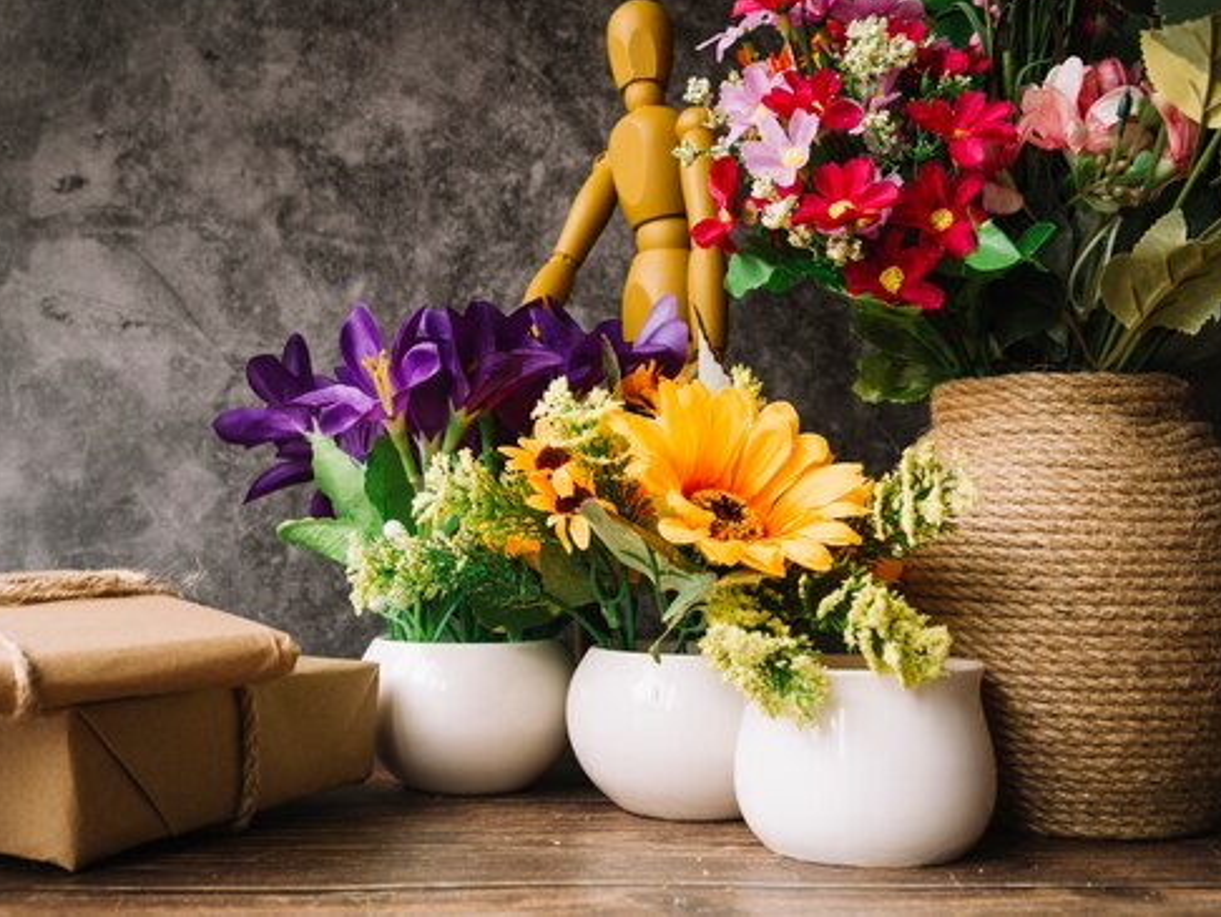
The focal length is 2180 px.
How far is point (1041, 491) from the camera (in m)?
0.88
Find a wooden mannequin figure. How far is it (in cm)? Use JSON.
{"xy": [646, 189], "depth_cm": 108.9}
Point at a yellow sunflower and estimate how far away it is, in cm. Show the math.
Location: (742, 478)
Opposite edges: (616, 415), (857, 538)
Apparent size = √((857 − 616)² + (538 − 415)²) = 271 px
Actual size ≈ 10.6 cm
Depth = focal length × actual size / apparent size = 2180 × 10.6 / 271 = 85.3 cm
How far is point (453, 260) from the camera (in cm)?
130.1
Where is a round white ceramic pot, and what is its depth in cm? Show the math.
Location: (873, 770)
Opposite edges: (739, 797), (991, 747)
Apparent size = √((991 − 739)² + (797 − 747)²) = 257 px
Actual size ≈ 9.6 cm
Depth = focal length × actual size / apparent size = 2180 × 9.6 / 257 = 81.4 cm
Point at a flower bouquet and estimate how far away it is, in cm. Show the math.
Location: (448, 516)
Opposite edges: (428, 310), (473, 792)
Apparent size = √((473 − 428)² + (792 − 310)²) = 484 px
Actual size ≈ 21.0 cm
Depth = focal length × actual size / apparent size = 2180 × 21.0 / 484 = 94.6 cm
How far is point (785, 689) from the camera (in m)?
0.81
